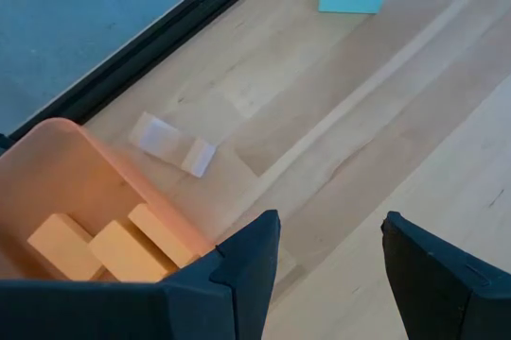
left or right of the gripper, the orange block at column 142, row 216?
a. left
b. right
a

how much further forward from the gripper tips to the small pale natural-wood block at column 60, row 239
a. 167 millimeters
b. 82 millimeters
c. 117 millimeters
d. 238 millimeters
c

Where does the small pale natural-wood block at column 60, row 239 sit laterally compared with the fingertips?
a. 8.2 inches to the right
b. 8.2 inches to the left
b

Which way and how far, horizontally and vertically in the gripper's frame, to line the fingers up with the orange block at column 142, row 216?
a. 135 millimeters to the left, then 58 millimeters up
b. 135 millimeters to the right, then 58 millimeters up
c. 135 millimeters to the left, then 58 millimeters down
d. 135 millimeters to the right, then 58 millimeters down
c

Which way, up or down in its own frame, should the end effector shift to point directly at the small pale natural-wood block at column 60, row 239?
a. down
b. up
a

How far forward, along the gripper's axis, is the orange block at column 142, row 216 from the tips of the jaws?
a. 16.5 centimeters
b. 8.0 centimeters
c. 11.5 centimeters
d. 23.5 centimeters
c

